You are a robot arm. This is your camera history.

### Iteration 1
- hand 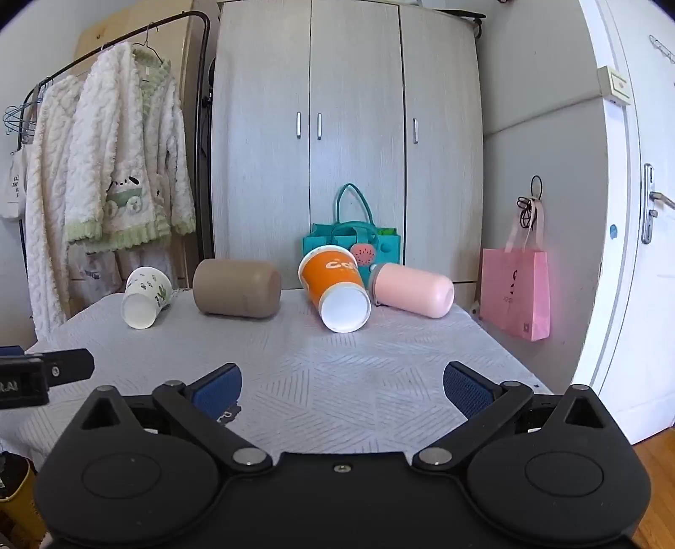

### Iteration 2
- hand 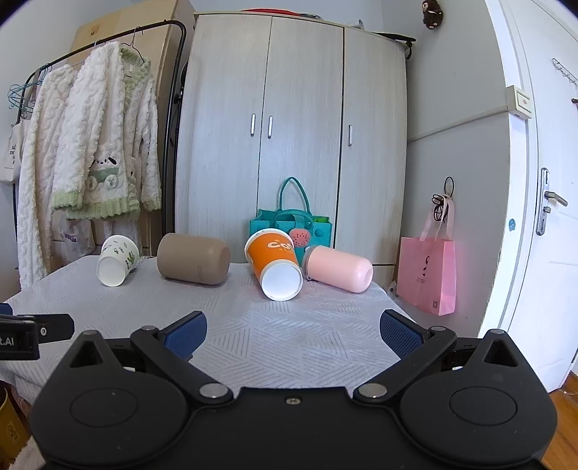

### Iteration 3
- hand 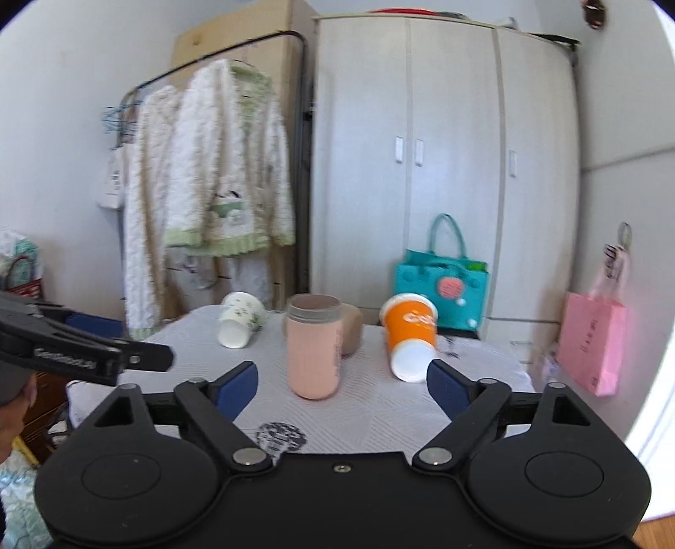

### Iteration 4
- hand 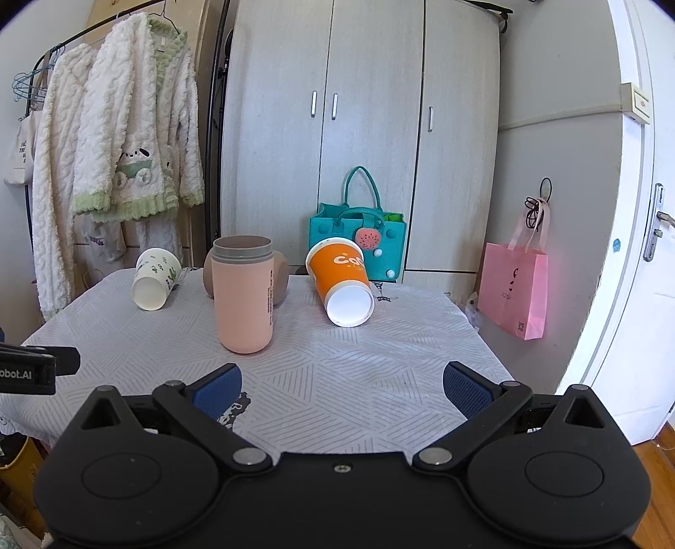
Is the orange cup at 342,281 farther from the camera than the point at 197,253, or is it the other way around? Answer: The point at 197,253.
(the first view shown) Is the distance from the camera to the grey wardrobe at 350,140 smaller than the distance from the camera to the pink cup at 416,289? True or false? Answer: False.
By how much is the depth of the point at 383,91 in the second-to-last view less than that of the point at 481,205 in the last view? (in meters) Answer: 0.186 m.
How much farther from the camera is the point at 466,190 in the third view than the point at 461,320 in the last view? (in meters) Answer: 0.567 m.
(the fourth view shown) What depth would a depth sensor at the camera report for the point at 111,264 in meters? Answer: Around 1.152 m.
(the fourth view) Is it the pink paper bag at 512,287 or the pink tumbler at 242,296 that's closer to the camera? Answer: The pink tumbler.
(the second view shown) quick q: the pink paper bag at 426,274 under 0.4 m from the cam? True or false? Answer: False.
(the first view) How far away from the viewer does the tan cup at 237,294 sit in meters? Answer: Around 0.370 m.
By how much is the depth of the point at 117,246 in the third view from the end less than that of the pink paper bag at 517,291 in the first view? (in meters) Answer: 0.470 m.
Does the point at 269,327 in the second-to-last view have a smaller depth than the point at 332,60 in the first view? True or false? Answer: True.
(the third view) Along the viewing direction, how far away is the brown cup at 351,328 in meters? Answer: Around 0.431 m.
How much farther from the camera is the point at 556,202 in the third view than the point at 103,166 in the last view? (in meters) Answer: 0.398 m.
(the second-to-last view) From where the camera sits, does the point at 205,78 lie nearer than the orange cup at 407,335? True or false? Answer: False.
